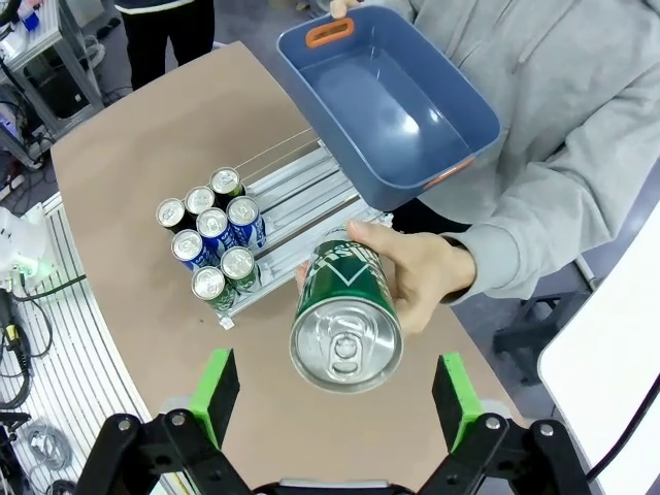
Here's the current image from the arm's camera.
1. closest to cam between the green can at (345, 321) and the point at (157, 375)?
green can at (345, 321)
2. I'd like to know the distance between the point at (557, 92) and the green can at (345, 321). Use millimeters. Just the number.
440
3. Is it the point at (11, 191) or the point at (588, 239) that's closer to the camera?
point at (588, 239)
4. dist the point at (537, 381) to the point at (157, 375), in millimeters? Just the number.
1566
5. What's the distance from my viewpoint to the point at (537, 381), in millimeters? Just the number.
1449
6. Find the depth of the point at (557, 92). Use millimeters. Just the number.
397
